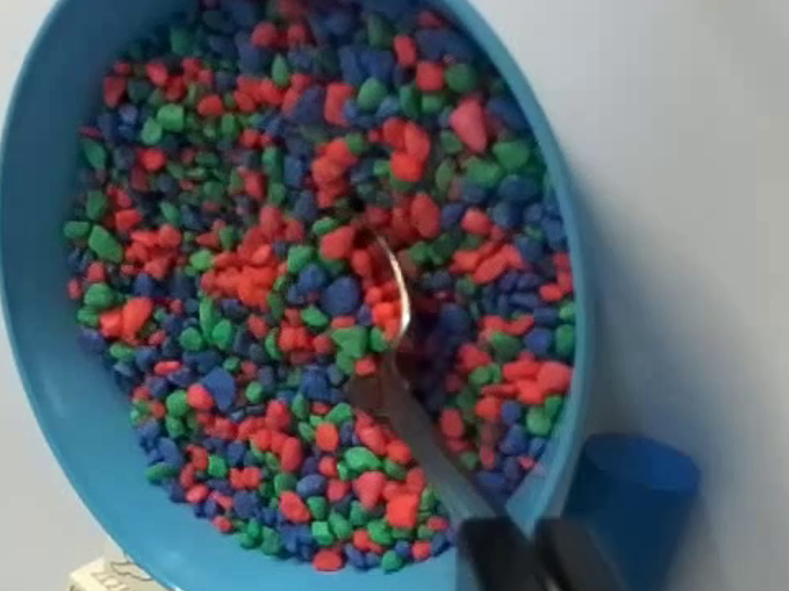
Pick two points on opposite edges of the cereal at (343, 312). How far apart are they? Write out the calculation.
Real size ≈ 15.1 cm
Endpoints: (196, 0), (451, 541)
Size in pixels = √((451 − 196)² + (541 − 0)²) = 598 px
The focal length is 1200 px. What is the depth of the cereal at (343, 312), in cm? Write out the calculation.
Depth = focal length × real size ÷ size in pixels = 1200 × 15.1 ÷ 598 = 30.3 cm
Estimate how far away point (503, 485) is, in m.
0.291
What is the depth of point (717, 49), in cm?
27.0
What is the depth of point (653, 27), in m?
0.276
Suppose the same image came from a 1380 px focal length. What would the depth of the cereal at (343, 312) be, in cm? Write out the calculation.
Depth = focal length × real size ÷ size in pixels = 1380 × 15.1 ÷ 598 = 34.8 cm
